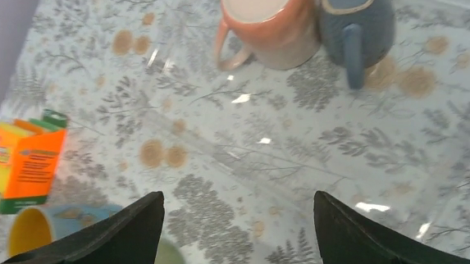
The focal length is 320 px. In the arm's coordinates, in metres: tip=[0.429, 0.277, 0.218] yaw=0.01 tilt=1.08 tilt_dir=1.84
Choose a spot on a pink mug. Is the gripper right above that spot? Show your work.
Pink mug: pixel (265, 6)
Spot straight below the gripper: (324, 203)
Offset right in the picture: about -0.025 m
Offset up in the picture: about 0.168 m
Picture right, in the arm's axes = (cos(yaw), sin(yaw)) = (cos(0.01), sin(0.01)) = (1.000, 0.010)
Picture up, in the arm's axes = (-sin(yaw), cos(yaw)) = (-0.010, 1.000)
Move = offset right * picture right + offset up * picture up = -0.025 * (1.000, 0.010) + 0.168 * (-0.010, 1.000) = (-0.027, 0.168) m
New position = tip + move = (0.429, 0.277) + (-0.027, 0.168) = (0.402, 0.445) m
Length of the move = sqrt((-0.027)^2 + 0.168^2) = 0.170 m
Lined up (within 0.02 m)? 0.170 >= 0.02, so no
